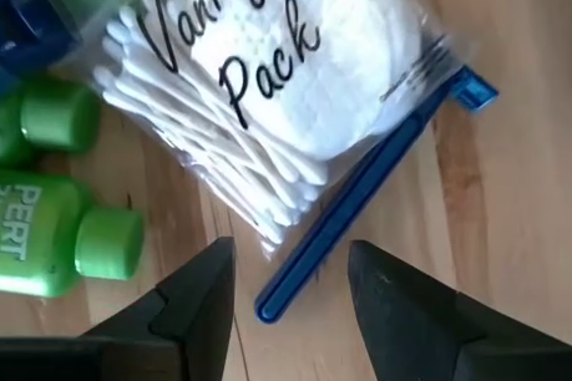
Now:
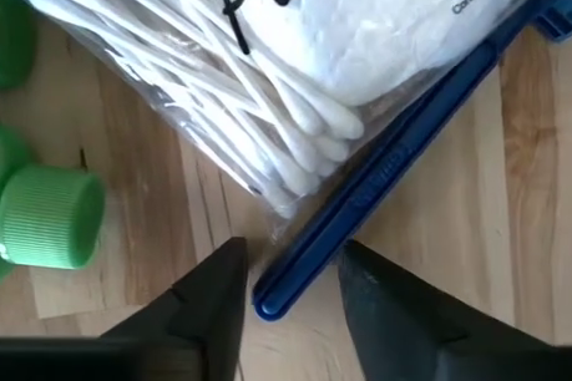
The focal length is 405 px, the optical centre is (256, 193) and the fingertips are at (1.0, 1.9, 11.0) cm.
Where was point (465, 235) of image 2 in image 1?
[417, 258]
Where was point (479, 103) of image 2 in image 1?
[420, 158]
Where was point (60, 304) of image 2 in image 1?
[107, 307]
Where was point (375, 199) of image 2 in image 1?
[343, 228]
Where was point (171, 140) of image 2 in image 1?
[193, 188]
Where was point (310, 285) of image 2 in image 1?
[299, 294]
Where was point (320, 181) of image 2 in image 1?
[300, 214]
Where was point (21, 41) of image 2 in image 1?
[91, 124]
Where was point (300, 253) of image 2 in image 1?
[290, 269]
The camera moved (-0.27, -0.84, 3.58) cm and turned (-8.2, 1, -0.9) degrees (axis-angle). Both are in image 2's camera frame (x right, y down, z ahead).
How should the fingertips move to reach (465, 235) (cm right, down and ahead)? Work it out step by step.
In image 1: (417, 258)
Lens distortion: small
Corrected for the turn = (417, 258) rotated by (8.2, -1, 0.9) degrees = (406, 202)
Parallax in x = 406 - 465 = -59 px
Pixels from centre = 406 - 256 = 150 px
Depth = (focal length × move right - pixels from centre × move ahead) / parallax = (405 × (-0.27) - 150 × 3.58) / (-59) = (-109.35 - 537) / (-59) = -646.35 / (-59) = 11.0 cm
Right of the camera = (x - centre x) × depth / focal length = (465 - 256) × 11.0 / 405 = 5.7 cm
Down from the camera = (y - centre y) × depth / focal length = (235 - 193) × 11.0 / 405 = 1.1 cm
From the fingertips = (right, down, depth) - fingertips = (5.7, 1.1, 11.0) - (1.0, 1.9, 11.0) = (4.7, -0.8, 0.0) cm
Between the fingers? maybe
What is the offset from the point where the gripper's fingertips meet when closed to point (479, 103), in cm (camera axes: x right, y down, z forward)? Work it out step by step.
In image 1: (420, 158)
Lens distortion: small
Corrected for the turn = (420, 158) rotated by (8.2, -1, 0.9) degrees = (416, 102)
Parallax in x = 416 - 479 = -63 px
Pixels from centre = 416 - 256 = 160 px
Depth = (focal length × move right - pixels from centre × move ahead) / parallax = (405 × (-0.27) - 160 × 3.58) / (-63) = (-109.35 - 572.8) / (-63) = -682.15 / (-63) = 10.8 cm
Right of the camera = (x - centre x) × depth / focal length = (479 - 256) × 10.8 / 405 = 5.9 cm
Down from the camera = (y - centre y) × depth / focal length = (103 - 193) × 10.8 / 405 = -2.4 cm
From the fingertips = (right, down, depth) - fingertips = (5.9, -2.4, 10.8) - (1.0, 1.9, 11.0) = (4.9, -4.3, -0.2) cm
Between the fingers? no
